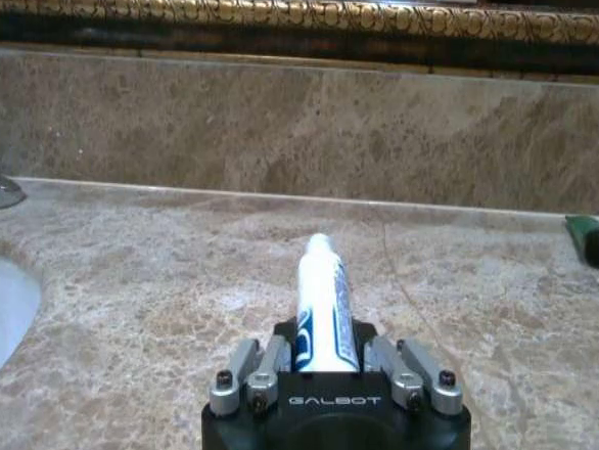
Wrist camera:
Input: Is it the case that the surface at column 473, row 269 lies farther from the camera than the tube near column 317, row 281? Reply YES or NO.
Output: YES
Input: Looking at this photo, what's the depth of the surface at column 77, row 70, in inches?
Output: 16.0
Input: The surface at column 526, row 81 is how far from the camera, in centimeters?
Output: 38.2
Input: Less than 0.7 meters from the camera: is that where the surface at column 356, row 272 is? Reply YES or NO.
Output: YES
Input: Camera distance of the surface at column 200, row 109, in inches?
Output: 16.2
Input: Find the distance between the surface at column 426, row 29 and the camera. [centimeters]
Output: 36.5
